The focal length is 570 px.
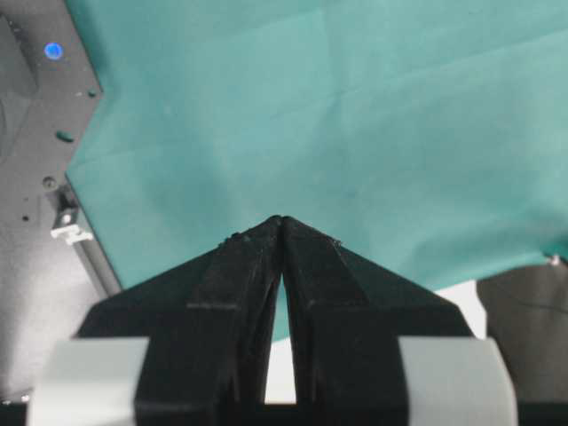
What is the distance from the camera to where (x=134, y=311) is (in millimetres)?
92

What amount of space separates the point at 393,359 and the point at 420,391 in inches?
0.46

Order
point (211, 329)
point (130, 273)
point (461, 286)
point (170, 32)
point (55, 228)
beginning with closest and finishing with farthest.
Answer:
1. point (211, 329)
2. point (170, 32)
3. point (55, 228)
4. point (130, 273)
5. point (461, 286)

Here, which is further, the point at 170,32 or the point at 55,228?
the point at 55,228

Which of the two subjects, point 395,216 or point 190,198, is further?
point 395,216

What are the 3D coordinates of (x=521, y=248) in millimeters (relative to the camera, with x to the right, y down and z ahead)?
(241, 40, 552)

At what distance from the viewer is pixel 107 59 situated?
0.399 meters

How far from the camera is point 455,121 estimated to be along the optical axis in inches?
18.98

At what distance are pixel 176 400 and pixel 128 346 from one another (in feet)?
0.034

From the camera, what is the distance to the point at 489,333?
624mm

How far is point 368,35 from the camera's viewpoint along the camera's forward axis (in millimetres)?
426

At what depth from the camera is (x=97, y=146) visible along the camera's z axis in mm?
433

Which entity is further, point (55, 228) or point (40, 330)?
point (40, 330)

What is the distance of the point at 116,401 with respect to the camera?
7.4 cm

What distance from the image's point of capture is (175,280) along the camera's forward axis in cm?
10.7

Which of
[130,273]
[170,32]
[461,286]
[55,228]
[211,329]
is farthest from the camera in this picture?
[461,286]

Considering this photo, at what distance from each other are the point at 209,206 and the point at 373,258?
16.7cm

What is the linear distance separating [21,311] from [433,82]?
16.16 inches

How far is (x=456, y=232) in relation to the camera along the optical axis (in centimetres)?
53.5

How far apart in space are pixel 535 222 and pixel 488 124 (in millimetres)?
126

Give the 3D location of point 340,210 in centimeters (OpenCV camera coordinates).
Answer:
(5.8, 0.2, 50.3)

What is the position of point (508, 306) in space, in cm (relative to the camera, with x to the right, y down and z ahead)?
(25.1, 10.5, 60.5)

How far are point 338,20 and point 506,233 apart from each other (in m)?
0.272
